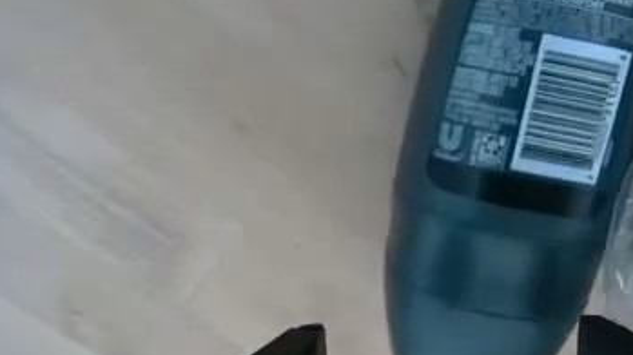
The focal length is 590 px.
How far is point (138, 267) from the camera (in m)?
0.181
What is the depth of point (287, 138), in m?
0.144
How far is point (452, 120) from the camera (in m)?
0.107
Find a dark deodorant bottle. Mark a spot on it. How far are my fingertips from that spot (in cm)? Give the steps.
Where the fingertips would meet: at (447, 336), depth: about 11.0 cm
Dark deodorant bottle: at (539, 75), depth: about 10.1 cm
Ahead = object depth - fingertip depth = 10.1 - 11.0 = -0.9 cm
Right of the fingertips: about 1.5 cm
Down from the fingertips: about -4.7 cm
Straight-line distance = sqrt(ahead^2 + right^2 + down^2) = sqrt((-0.9)^2 + 1.5^2 + (-4.7)^2) = 5.0 cm
